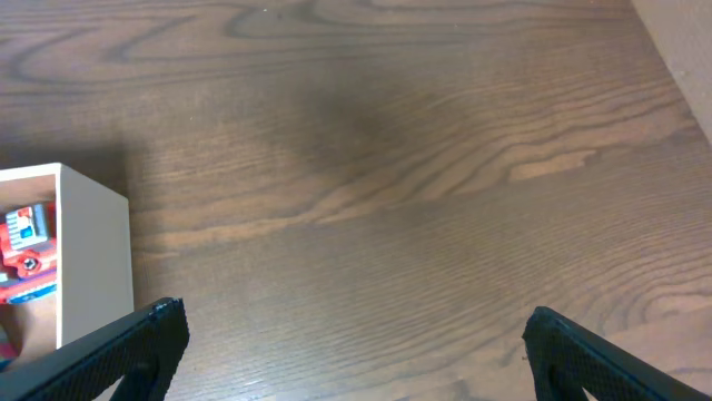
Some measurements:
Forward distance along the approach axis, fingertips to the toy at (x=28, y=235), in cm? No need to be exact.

Roughly 16 centimetres

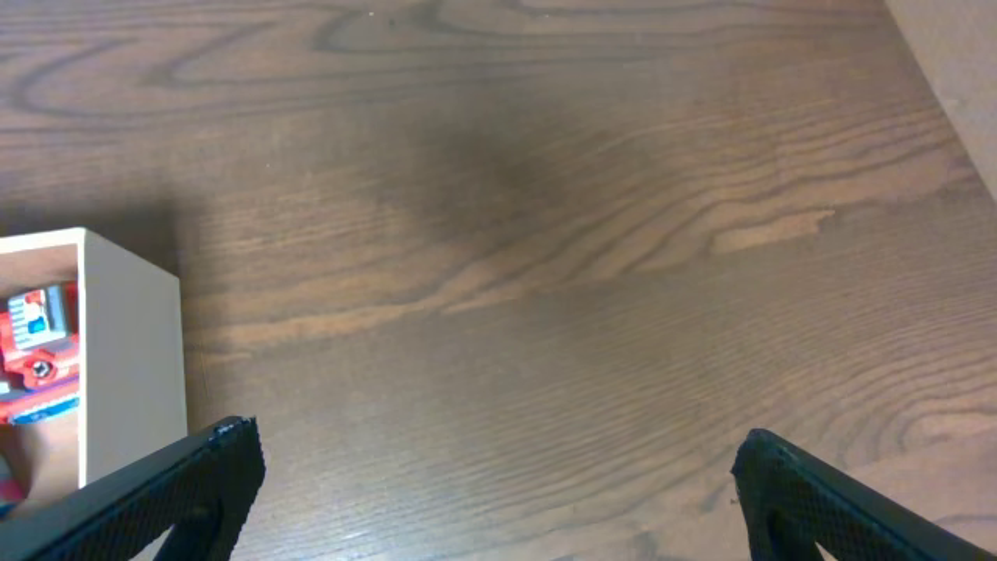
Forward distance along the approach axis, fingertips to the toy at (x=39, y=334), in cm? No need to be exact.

Roughly 16 centimetres

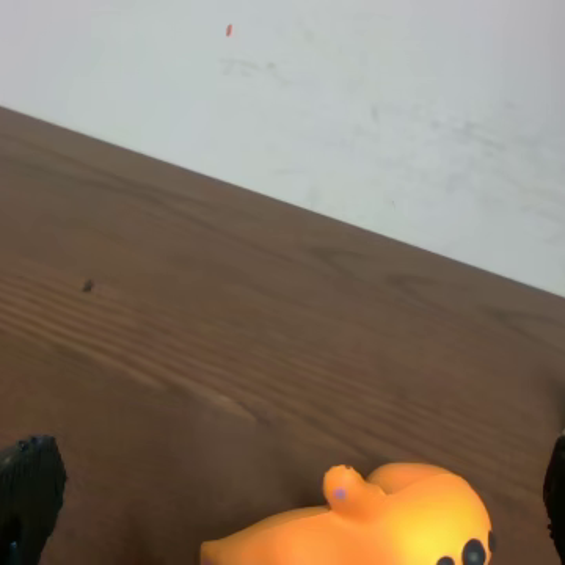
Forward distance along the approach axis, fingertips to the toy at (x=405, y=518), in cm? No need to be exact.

Roughly 8 centimetres

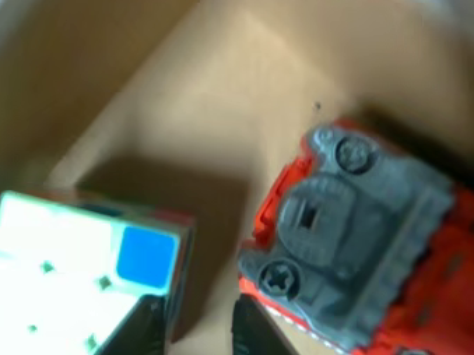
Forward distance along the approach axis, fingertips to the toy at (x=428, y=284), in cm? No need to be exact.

Roughly 2 centimetres

